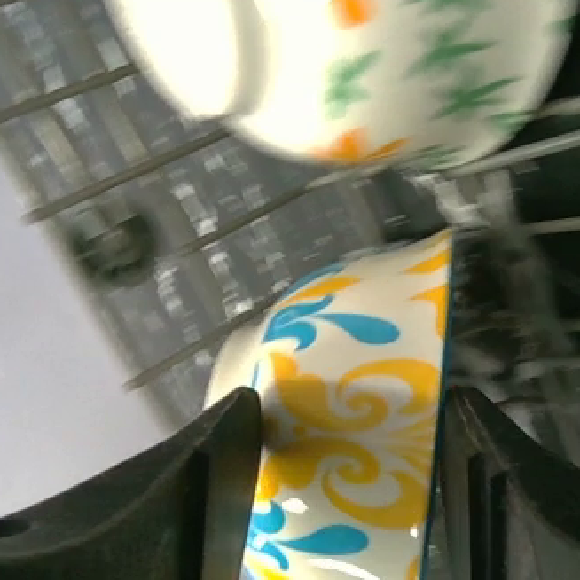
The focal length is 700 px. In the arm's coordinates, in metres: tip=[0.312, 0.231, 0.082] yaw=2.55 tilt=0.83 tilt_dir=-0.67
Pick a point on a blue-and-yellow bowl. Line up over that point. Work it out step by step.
Blue-and-yellow bowl: pixel (344, 509)
Spot straight below the gripper: (351, 399)
Gap right in the picture ≈ 0.019 m
Gap up in the picture ≈ -0.001 m
Picture right, in the arm's axes = (cos(yaw), sin(yaw)) = (cos(2.55), sin(2.55)) = (-0.830, 0.558)
Picture up, in the arm's axes = (-sin(yaw), cos(yaw)) = (-0.558, -0.830)
Move = gap right × picture right + gap up × picture up = 0.019 × (-0.830, 0.558) + (-0.001) × (-0.558, -0.830) = (-0.015, 0.011) m
Target = tip + move = (0.312, 0.231) + (-0.015, 0.011) = (0.297, 0.242) m
Length of the move = √((-0.015)² + 0.011²) = 0.019 m
Lined up to begin with (within 0.02 m)? 0.019 < 0.02, so yes
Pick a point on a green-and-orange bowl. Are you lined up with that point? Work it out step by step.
Green-and-orange bowl: pixel (407, 13)
Spot straight below the gripper: (351, 399)
Gap right in the picture ≈ -0.019 m (as if seen from straight overhead; perspective puts the point's pixel right of the landing spot)
Gap up in the picture ≈ 0.066 m
Picture right, in the arm's axes = (cos(yaw), sin(yaw)) = (cos(2.55), sin(2.55)) = (-0.830, 0.558)
Picture up, in the arm's axes = (-sin(yaw), cos(yaw)) = (-0.558, -0.830)
Move = gap right × picture right + gap up × picture up = -0.019 × (-0.830, 0.558) + 0.066 × (-0.558, -0.830) = (-0.021, -0.065) m
Target = tip + move = (0.312, 0.231) + (-0.021, -0.065) = (0.291, 0.166) m
Length of the move = √((-0.021)² + (-0.065)²) = 0.068 m
Lined up (within 0.02 m)? 0.068 ≥ 0.02, so no
